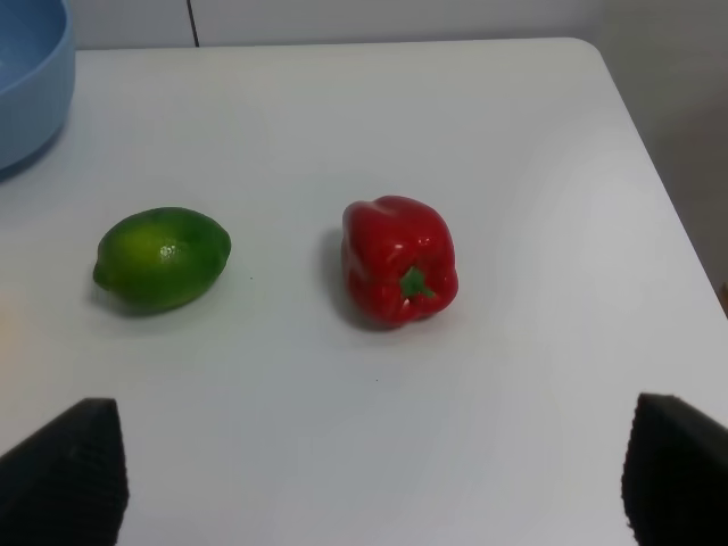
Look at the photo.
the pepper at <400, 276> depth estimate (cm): 42.0
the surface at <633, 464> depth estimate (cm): 12.0
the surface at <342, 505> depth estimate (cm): 37.2
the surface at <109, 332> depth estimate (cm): 43.9
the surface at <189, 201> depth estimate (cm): 51.6
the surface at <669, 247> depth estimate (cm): 49.7
